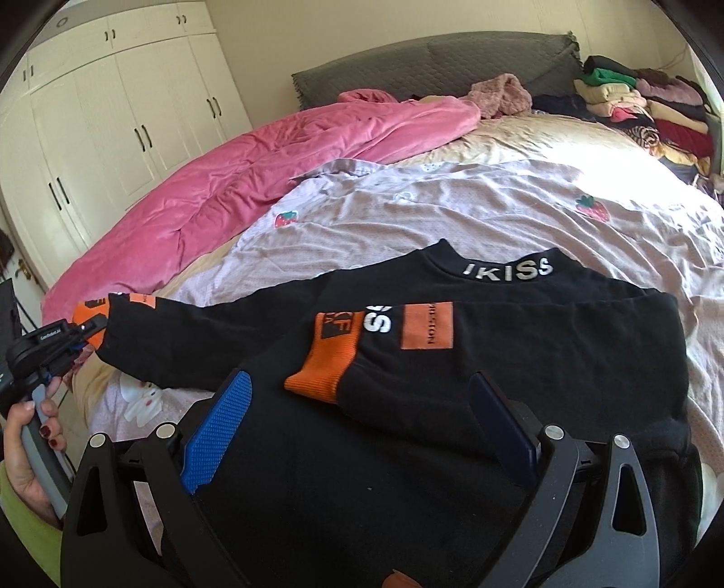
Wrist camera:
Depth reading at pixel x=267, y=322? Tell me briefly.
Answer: Maybe 285 mm.
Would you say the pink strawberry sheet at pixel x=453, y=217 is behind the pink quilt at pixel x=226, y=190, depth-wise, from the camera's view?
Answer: no
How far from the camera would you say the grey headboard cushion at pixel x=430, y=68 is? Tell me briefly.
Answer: Depth: 1334 mm.
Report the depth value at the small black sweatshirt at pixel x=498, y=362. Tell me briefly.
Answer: I'd say 182 mm.
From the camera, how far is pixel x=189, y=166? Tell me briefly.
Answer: Roughly 754 mm from the viewpoint.
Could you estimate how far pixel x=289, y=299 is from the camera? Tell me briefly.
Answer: 303 mm, roughly.
